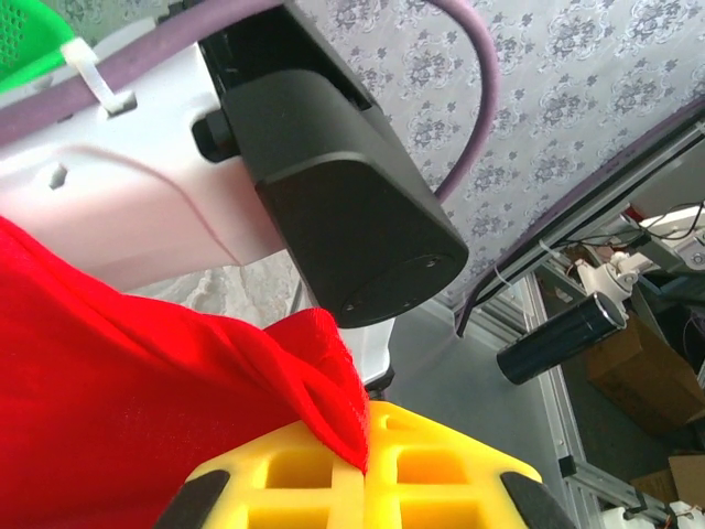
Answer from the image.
1. How far back from the lens is the point at (383, 106), in mm? Digits only.
585
2. What depth would a depth sensor at the camera report for the point at (411, 243), in mm? Digits only.
144
3. i need the depth for the point at (308, 180)
I need it in mm. Digits only.
99
4. Find the distance between the point at (169, 184) and the point at (383, 106). I need it in mm. Digits only.
524
5. What's the distance from my viewpoint to the point at (604, 403), in mm? Digits only.
2628
6. quick q: the point at (354, 504) farther from cam than the point at (169, 184)?
Nope
7. What depth does the camera see the point at (204, 187) at, in mm? Digits only.
109
